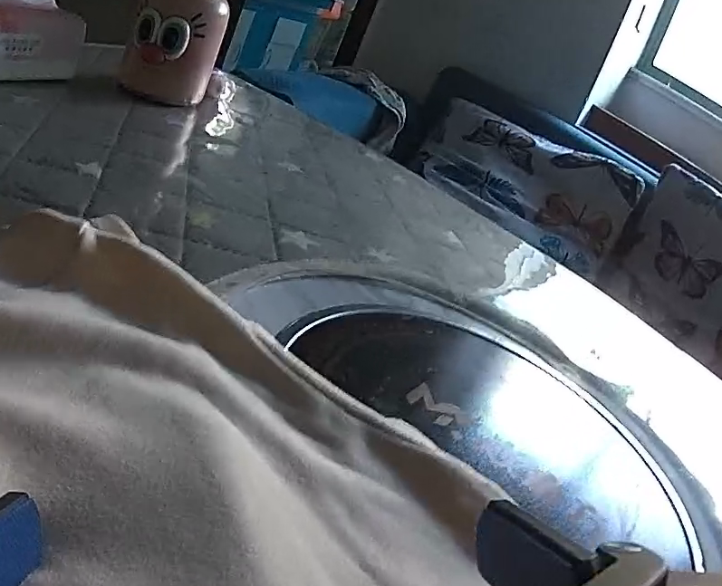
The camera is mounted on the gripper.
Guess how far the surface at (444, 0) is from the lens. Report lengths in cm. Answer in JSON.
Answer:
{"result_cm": 206.6}
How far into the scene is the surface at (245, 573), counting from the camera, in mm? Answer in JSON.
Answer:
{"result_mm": 147}
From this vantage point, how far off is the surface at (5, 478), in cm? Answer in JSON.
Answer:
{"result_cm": 14.2}
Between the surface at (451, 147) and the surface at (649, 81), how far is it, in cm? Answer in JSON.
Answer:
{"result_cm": 108.5}
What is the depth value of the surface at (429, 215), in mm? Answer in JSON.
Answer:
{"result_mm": 563}
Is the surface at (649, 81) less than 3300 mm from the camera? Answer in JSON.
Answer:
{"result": true}
